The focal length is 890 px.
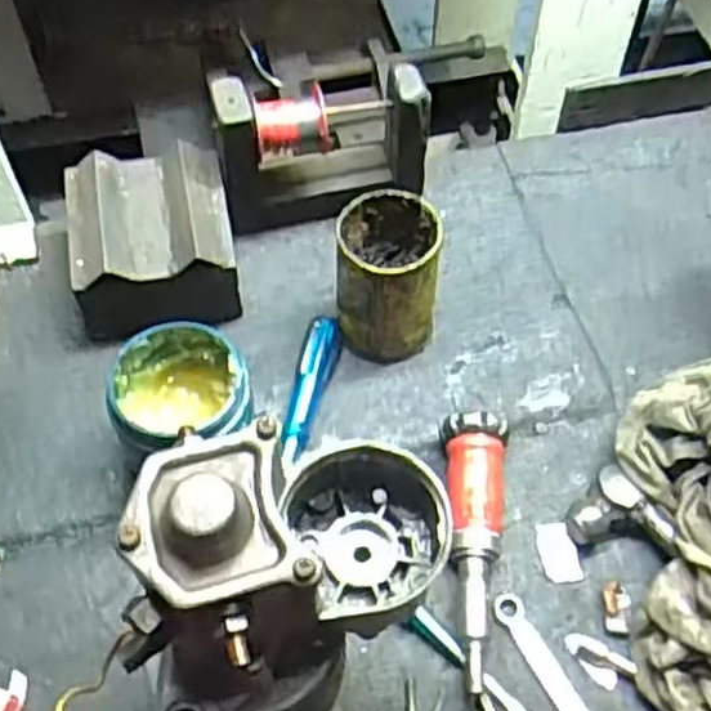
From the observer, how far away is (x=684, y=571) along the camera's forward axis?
0.57 metres

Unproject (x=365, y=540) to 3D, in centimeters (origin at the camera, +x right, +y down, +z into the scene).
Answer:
(0.5, 9.2, 44.4)

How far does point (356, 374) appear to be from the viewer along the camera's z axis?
0.69m

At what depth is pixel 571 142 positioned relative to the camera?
84.0cm

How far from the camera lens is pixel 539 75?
3.130ft

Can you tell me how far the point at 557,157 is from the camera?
0.83 meters

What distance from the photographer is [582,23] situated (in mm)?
907

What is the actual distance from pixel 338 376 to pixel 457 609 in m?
0.20

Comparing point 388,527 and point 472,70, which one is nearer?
point 388,527

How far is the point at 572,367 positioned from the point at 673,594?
0.662 ft

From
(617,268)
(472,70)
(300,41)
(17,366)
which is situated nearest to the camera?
(17,366)

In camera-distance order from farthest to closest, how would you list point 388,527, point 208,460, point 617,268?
point 617,268 → point 388,527 → point 208,460

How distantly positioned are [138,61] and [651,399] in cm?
200.9

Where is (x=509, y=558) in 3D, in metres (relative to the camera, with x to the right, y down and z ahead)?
(0.107, 0.141, 0.617)

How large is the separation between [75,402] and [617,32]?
665 mm

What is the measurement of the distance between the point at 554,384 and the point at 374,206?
0.650 ft

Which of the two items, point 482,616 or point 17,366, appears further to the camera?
point 17,366

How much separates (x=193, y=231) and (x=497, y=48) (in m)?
0.78

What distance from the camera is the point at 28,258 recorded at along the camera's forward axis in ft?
2.44

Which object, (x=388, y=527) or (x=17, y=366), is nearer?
(x=388, y=527)

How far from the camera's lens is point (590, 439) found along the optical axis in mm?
671

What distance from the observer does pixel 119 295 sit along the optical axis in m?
0.70

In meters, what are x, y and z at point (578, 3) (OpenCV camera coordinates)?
(0.224, -0.353, 0.883)
